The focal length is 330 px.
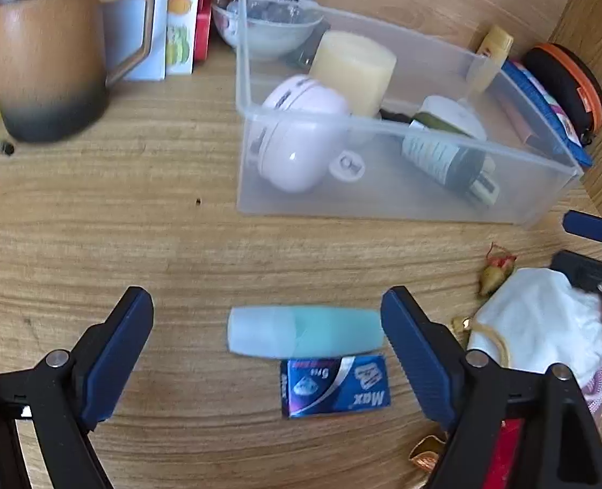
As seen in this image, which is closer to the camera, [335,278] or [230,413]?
[230,413]

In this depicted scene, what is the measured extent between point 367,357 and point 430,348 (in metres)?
0.069

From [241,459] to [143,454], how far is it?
0.134ft

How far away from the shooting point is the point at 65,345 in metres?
0.116

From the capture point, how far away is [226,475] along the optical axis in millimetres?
110

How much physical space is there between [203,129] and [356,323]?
15.9cm

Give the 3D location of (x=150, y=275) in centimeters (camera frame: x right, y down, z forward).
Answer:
(-7.2, 1.6, 14.7)

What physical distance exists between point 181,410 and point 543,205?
0.937 ft

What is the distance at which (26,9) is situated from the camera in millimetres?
87

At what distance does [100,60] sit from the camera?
0.159m

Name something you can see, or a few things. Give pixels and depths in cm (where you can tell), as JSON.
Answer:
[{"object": "pale candle", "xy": [353, 70], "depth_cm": 18.0}, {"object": "pale teal bottle", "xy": [304, 331], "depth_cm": 14.0}, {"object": "brown mug", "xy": [42, 48], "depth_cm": 11.2}, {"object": "clear plastic bin", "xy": [536, 183]}, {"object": "pink round case", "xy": [302, 135], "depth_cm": 13.2}]

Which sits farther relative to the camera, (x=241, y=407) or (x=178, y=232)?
(x=178, y=232)

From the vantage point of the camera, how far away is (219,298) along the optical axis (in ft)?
0.499

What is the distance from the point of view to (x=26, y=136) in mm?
151

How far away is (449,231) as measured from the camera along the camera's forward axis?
0.715 ft

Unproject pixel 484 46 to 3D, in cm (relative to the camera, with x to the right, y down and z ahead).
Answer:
(26.2, -25.7, 34.3)

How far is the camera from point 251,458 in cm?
11.7

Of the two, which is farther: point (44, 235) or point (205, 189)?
point (205, 189)
